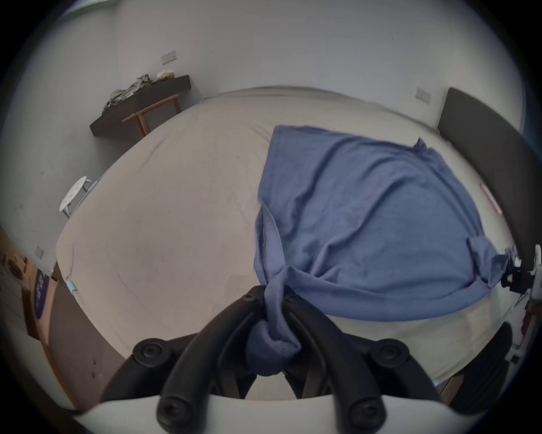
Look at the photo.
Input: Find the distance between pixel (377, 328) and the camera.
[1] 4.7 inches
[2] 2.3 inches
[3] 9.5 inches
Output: 1
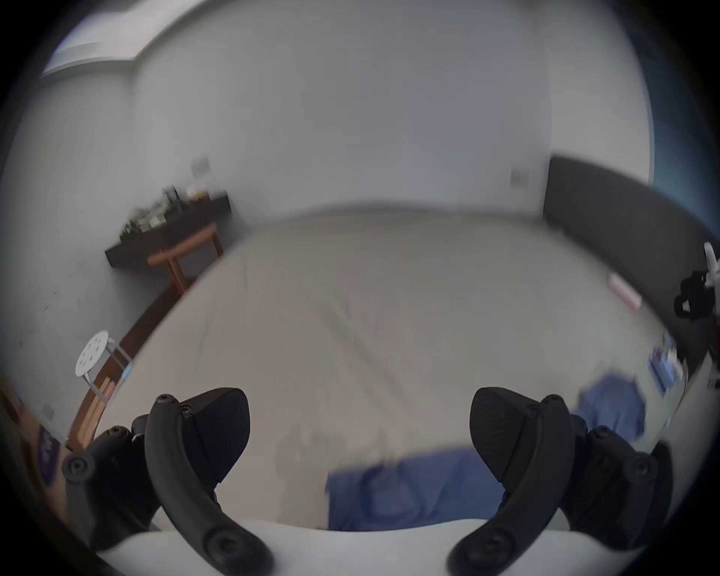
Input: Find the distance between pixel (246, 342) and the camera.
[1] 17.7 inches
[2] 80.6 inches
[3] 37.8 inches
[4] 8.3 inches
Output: 1
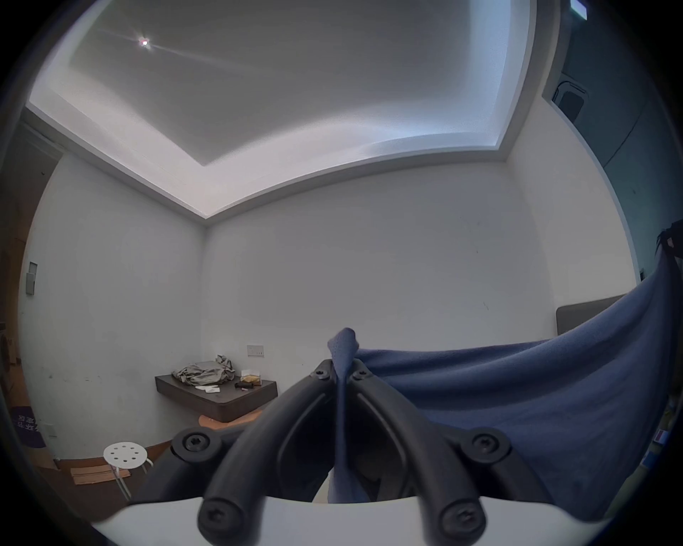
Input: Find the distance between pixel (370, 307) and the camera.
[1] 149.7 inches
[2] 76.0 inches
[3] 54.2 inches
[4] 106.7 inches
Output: 3
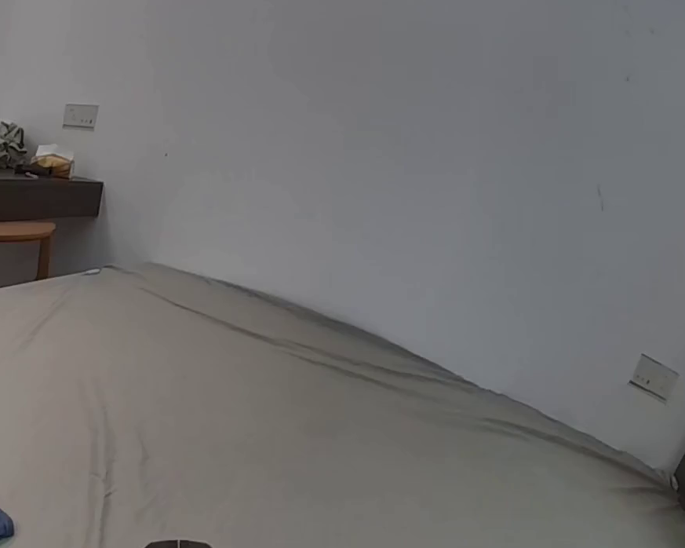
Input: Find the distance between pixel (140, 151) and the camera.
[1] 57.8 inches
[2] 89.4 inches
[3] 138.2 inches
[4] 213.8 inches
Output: 1
